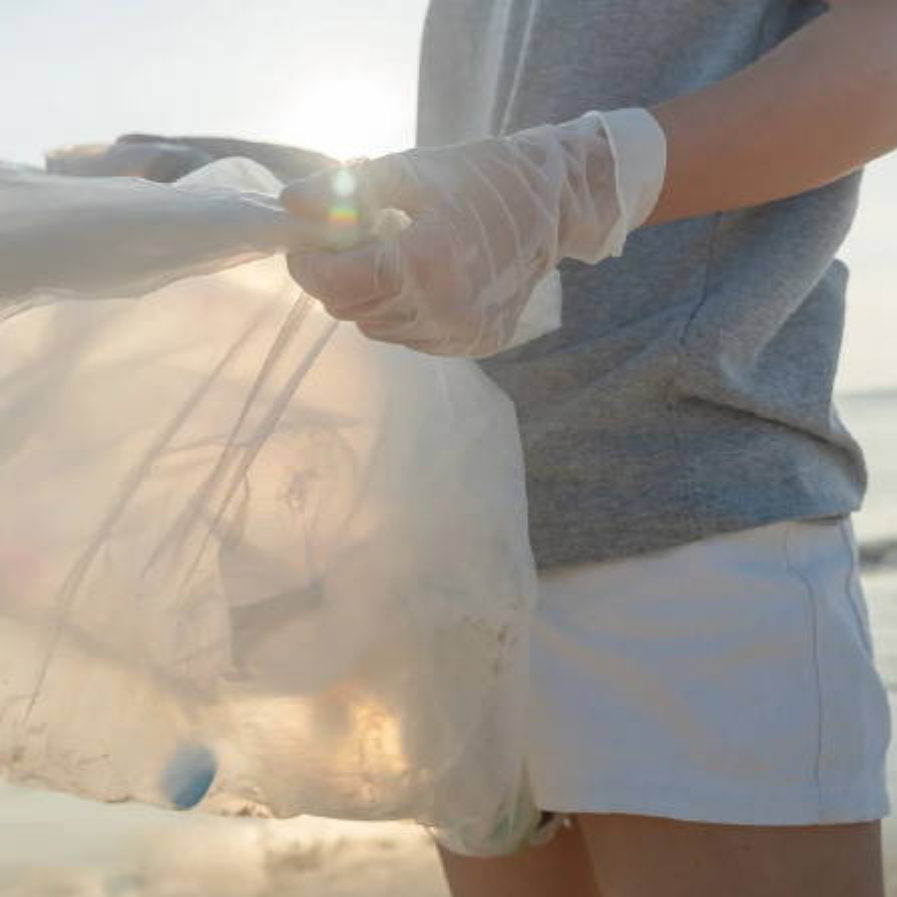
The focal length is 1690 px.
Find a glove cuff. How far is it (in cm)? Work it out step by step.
Location: (633, 169)
Edges: (619, 253), (637, 109)
Span in the image = sqrt((637 - 619)^2 + (253 - 109)^2) = 145 px
Actual span: about 7.7 cm
Depth = focal length * actual span / span in the image = 1690 * 7.7 / 145 = 89.7 cm
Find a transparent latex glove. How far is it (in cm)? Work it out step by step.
Location: (474, 227)
Edges: (306, 287), (663, 159)
Span in the image = sqrt((663 - 306)^2 + (287 - 159)^2) = 379 px
Actual span: about 19.6 cm
Depth = focal length * actual span / span in the image = 1690 * 19.6 / 379 = 87.4 cm
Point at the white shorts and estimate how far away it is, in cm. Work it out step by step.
Location: (713, 683)
Edges: (532, 695), (873, 675)
Span in the image = sqrt((873 - 532)^2 + (695 - 675)^2) = 342 px
Actual span: about 20.2 cm
Depth = focal length * actual span / span in the image = 1690 * 20.2 / 342 = 99.8 cm
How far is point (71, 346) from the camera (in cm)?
98.9
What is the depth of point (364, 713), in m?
0.957
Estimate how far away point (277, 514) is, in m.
0.967
